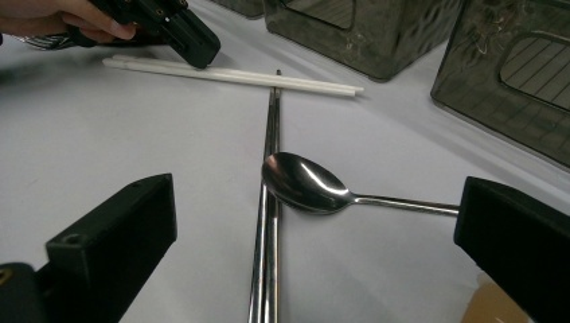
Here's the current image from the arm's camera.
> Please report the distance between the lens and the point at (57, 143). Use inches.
8.7 inches from the camera.
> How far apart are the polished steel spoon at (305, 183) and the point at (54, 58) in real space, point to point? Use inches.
Approximately 12.8 inches.
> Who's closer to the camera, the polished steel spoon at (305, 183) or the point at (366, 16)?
Looks like the polished steel spoon at (305, 183).
